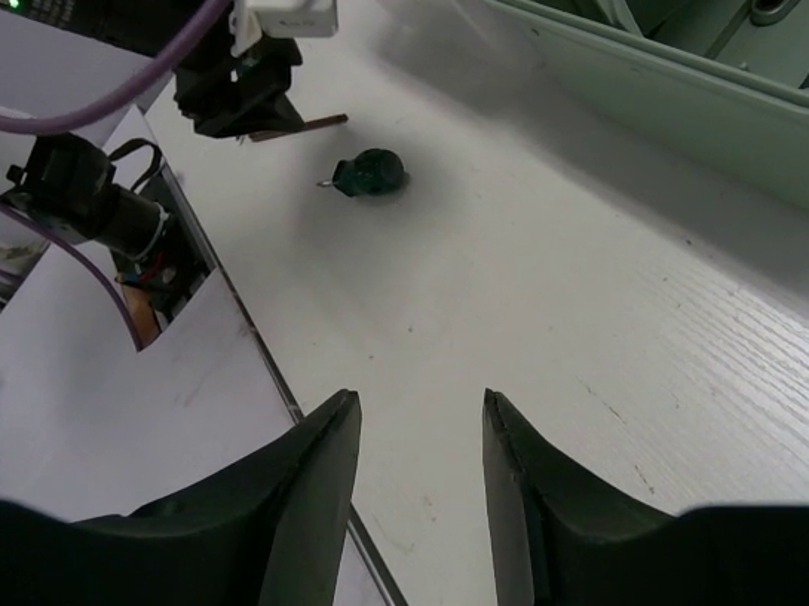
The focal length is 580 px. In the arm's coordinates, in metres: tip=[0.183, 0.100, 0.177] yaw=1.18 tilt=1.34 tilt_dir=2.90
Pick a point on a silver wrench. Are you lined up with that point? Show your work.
Silver wrench: at (772, 5)
Where the gripper would land, going straight down: (615, 497)
Gap right in the picture ≈ 0.118 m
Gap up in the picture ≈ 0.249 m
Picture right, in the arm's axes = (cos(yaw), sin(yaw)) = (cos(1.18), sin(1.18)) = (0.381, 0.925)
Picture up, in the arm's axes = (-sin(yaw), cos(yaw)) = (-0.925, 0.381)
Move = gap right · picture right + gap up · picture up = 0.118 · (0.381, 0.925) + 0.249 · (-0.925, 0.381) = (-0.185, 0.204) m
Target = tip + move = (0.183, 0.100) + (-0.185, 0.204) = (-0.002, 0.304) m
Length of the move = √((-0.185)² + 0.204²) = 0.275 m
Lined up (within 0.02 m)? 0.275 ≥ 0.02, so no
